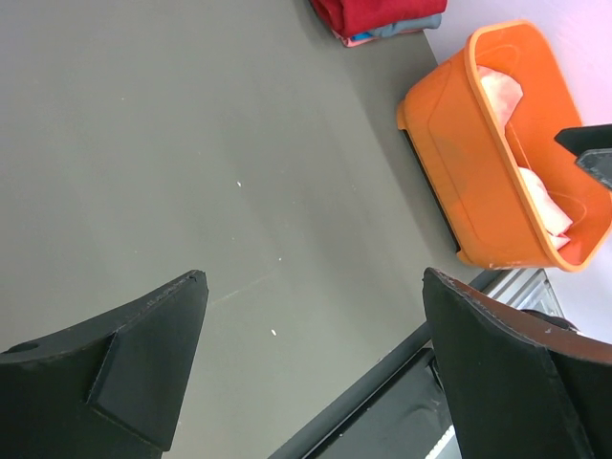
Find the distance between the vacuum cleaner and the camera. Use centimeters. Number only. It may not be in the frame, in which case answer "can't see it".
can't see it
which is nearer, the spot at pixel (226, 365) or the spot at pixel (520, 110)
spot at pixel (226, 365)
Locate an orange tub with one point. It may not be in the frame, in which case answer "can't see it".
(459, 143)
